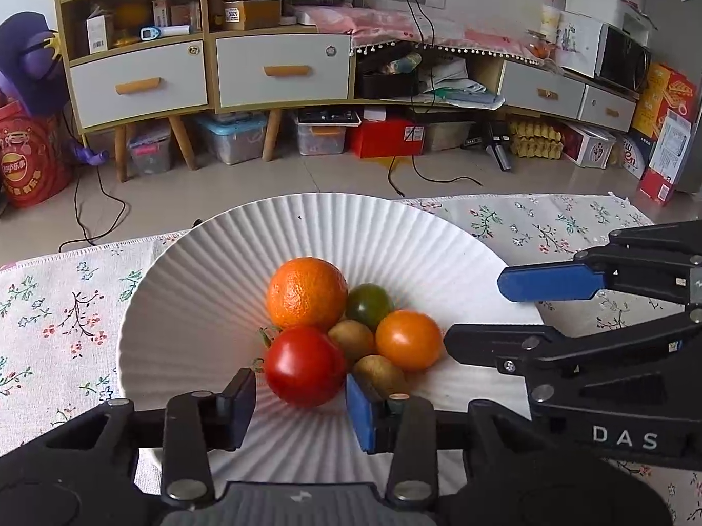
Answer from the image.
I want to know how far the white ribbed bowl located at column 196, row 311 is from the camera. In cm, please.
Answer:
Around 18.8 cm.
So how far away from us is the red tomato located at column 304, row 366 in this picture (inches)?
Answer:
The camera is 6.1 in from the red tomato located at column 304, row 366.
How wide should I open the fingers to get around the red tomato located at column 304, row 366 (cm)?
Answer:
Around 3.5 cm, I'd say.
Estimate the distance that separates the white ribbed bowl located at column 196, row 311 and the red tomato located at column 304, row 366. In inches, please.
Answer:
About 2.7 in.
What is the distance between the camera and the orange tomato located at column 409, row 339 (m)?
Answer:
I'd estimate 0.168 m.
